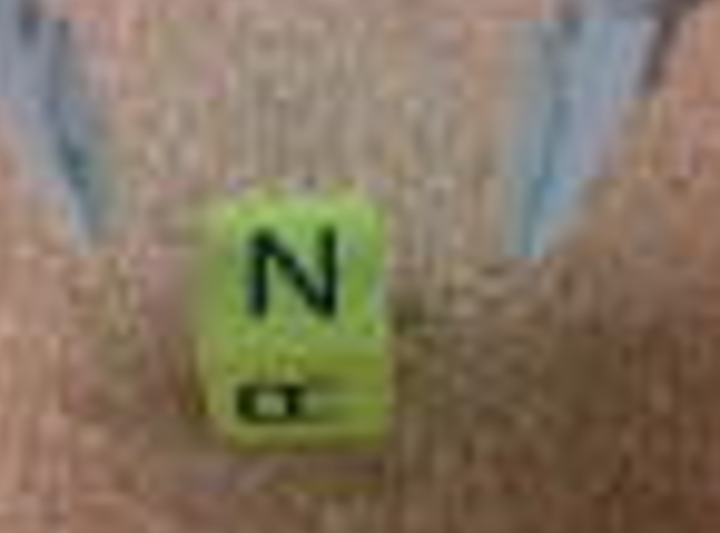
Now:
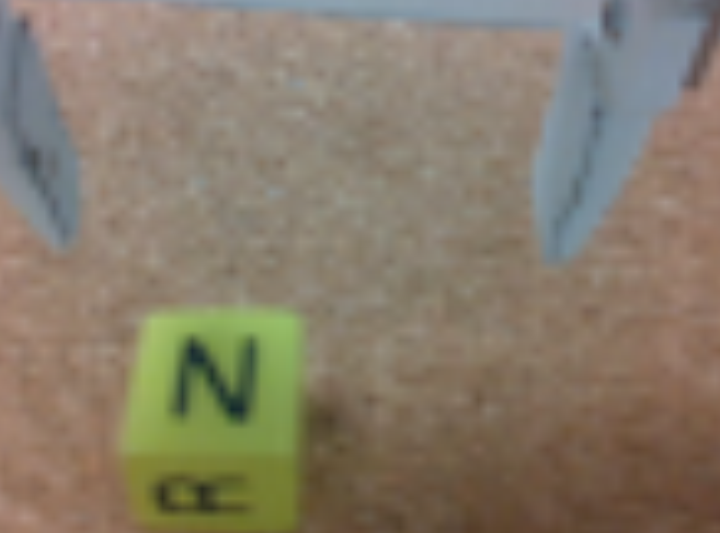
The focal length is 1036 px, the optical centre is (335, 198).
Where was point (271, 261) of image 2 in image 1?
[321, 151]
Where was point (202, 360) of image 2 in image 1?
[277, 252]
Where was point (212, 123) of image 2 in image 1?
[240, 8]
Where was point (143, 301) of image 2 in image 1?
[189, 201]
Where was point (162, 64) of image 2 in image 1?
out of view
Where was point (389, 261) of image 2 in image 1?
[453, 143]
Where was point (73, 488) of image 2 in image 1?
[140, 404]
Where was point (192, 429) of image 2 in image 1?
[275, 328]
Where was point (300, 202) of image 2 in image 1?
[348, 87]
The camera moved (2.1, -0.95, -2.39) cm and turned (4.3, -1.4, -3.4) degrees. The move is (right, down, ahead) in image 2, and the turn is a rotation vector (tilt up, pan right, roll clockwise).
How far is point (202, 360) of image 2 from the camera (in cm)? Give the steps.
In image 1: (277, 252)
Lens distortion: small
With the camera's turn undone = (277, 252) rotated by (-4.3, 1.4, 3.4) degrees = (297, 327)
Disparity in x = 297 - 202 = 95 px
Pixels from centre = 297 - 335 = -38 px
Depth = (focal length × move right - pixels from centre × move ahead) / disparity = (1036 × 2.1 - (-38) × (-2.39)) / 95 = (2175.6 - 90.82) / 95 = 2084.78 / 95 = 21.9 cm
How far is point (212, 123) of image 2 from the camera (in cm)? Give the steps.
In image 1: (240, 8)
Lens distortion: small
With the camera's turn undone = (240, 8) rotated by (-4.3, 1.4, 3.4) degrees = (275, 83)
Disparity in x = 275 - 212 = 63 px
Pixels from centre = 275 - 335 = -60 px
Depth = (focal length × move right - pixels from centre × move ahead) / disparity = (1036 × 2.1 - (-60) × (-2.39)) / 63 = (2175.6 - 143.4) / 63 = 2032.2 / 63 = 32.3 cm
